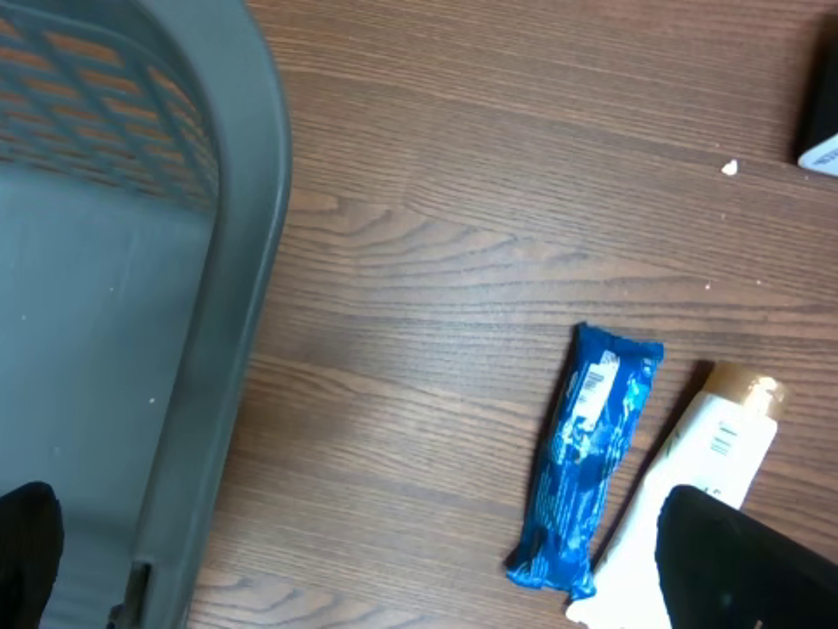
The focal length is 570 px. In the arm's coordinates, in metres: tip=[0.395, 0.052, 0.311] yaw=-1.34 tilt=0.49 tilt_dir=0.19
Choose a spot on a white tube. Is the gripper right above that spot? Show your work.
White tube: at (716, 448)
Spot straight below the gripper: (340, 377)
Gap right in the picture: about 0.249 m
Gap up in the picture: about -0.043 m
Picture right, in the arm's axes = (cos(yaw), sin(yaw)) = (cos(-1.34), sin(-1.34)) = (0.229, -0.973)
Picture up, in the arm's axes = (-sin(yaw), cos(yaw)) = (0.973, 0.229)
Move = gap right * picture right + gap up * picture up = 0.249 * (0.229, -0.973) + (-0.043) * (0.973, 0.229) = (0.015, -0.252) m
New position = tip + move = (0.395, 0.052) + (0.015, -0.252) = (0.410, -0.200) m
Distance to move = sqrt(0.015^2 + (-0.252)^2) = 0.252 m
Lined up (within 0.02 m)? 0.252 >= 0.02, so no
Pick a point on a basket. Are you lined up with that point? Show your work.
Basket: at (41, 140)
Spot straight below the gripper: (340, 377)
Gap right in the picture: about -0.176 m
Gap up in the picture: about 0.143 m
Picture right, in the arm's axes = (cos(yaw), sin(yaw)) = (cos(-1.34), sin(-1.34)) = (0.229, -0.973)
Picture up, in the arm's axes = (-sin(yaw), cos(yaw)) = (0.973, 0.229)
Move = gap right * picture right + gap up * picture up = -0.176 * (0.229, -0.973) + 0.143 * (0.973, 0.229) = (0.099, 0.204) m
New position = tip + move = (0.395, 0.052) + (0.099, 0.204) = (0.494, 0.256) m
Distance to move = sqrt(0.099^2 + 0.204^2) = 0.227 m
Lined up (within 0.02 m)? 0.227 >= 0.02, so no
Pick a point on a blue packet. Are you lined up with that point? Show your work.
Blue packet: at (615, 366)
Spot straight below the gripper: (340, 377)
Gap right in the picture: about 0.186 m
Gap up in the picture: about 0.011 m
Picture right, in the arm's axes = (cos(yaw), sin(yaw)) = (cos(-1.34), sin(-1.34)) = (0.229, -0.973)
Picture up, in the arm's axes = (-sin(yaw), cos(yaw)) = (0.973, 0.229)
Move = gap right * picture right + gap up * picture up = 0.186 * (0.229, -0.973) + 0.011 * (0.973, 0.229) = (0.053, -0.178) m
New position = tip + move = (0.395, 0.052) + (0.053, -0.178) = (0.448, -0.126) m
Distance to move = sqrt(0.053^2 + (-0.178)^2) = 0.186 m
Lined up (within 0.02 m)? 0.186 >= 0.02, so no
